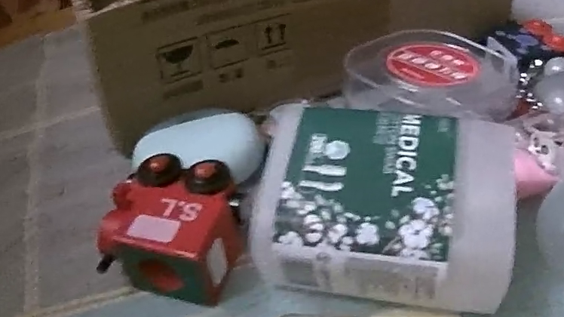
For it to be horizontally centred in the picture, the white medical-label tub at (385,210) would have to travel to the left.
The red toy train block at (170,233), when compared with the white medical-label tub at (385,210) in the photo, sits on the left.
